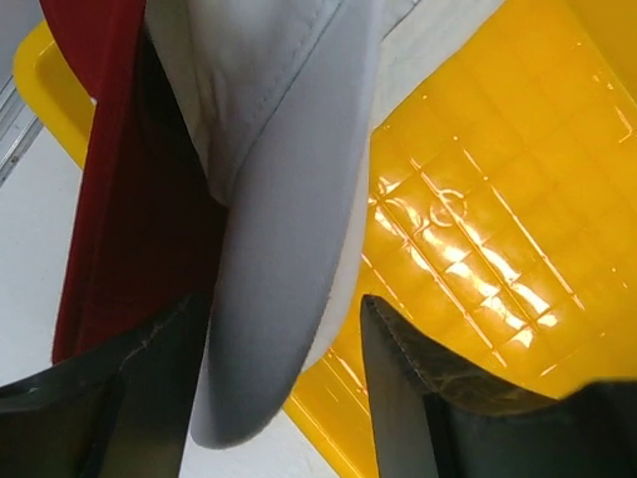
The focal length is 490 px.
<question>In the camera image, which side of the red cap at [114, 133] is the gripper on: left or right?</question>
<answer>right</answer>
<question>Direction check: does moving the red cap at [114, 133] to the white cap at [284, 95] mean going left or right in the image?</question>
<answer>right</answer>
